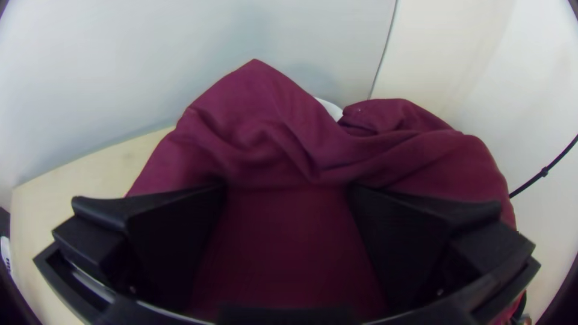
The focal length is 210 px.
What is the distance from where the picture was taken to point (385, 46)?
0.441 metres

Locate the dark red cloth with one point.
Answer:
(259, 132)

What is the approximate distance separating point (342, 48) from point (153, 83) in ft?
1.285

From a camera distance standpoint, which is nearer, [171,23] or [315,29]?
[171,23]

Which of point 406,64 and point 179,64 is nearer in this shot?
point 179,64

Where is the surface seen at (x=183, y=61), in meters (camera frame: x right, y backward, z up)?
(-0.184, -0.309, 0.134)

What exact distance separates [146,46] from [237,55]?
0.544ft

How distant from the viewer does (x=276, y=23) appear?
0.319 m

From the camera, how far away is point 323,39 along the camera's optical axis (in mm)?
378

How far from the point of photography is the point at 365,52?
0.438m

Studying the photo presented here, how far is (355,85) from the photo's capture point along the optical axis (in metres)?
0.526

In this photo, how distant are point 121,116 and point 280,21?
371mm

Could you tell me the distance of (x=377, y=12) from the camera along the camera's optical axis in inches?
13.87

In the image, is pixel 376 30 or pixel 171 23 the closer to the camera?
pixel 171 23

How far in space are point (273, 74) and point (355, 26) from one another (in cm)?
33.5

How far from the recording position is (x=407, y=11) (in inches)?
13.85

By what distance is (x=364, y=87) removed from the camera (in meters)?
0.542

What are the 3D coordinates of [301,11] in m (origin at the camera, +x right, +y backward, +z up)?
(0.022, -0.314, 0.222)
